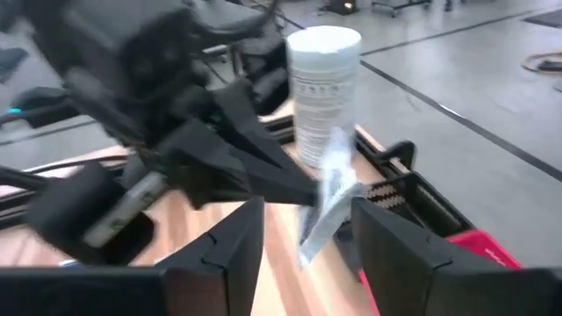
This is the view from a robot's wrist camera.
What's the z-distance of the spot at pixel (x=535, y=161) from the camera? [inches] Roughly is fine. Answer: 64 in
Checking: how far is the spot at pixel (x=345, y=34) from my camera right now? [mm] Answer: 414 mm
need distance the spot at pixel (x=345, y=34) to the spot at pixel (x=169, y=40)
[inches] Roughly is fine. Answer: 13 in
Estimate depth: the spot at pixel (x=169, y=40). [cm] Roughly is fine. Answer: 15 cm
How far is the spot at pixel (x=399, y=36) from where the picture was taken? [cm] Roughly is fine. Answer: 341 cm
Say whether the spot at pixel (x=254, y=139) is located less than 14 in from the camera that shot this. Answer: yes
